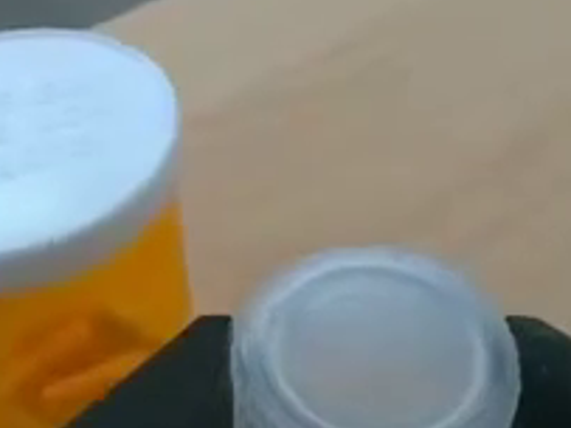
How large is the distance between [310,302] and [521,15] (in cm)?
14.3

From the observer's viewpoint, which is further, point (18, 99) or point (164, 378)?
point (18, 99)

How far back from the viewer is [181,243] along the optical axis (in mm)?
133

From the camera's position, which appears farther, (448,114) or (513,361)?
(448,114)

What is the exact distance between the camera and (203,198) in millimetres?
188

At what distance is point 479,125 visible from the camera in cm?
19.6

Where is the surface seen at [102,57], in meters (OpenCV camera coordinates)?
(-0.024, -0.020, 0.118)

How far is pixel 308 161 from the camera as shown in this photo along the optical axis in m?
0.193

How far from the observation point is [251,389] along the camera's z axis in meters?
0.095

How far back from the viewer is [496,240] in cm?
17.5

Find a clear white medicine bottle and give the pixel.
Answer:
[369,392]

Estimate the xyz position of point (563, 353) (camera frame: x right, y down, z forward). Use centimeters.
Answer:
(2.9, 1.4, 9.4)

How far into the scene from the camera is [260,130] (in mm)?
200

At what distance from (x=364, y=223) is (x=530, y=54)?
0.212ft

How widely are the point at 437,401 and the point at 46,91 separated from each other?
0.060 metres

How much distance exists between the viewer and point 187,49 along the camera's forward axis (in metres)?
0.221

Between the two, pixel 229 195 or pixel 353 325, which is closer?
pixel 353 325

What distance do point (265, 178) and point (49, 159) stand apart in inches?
3.45
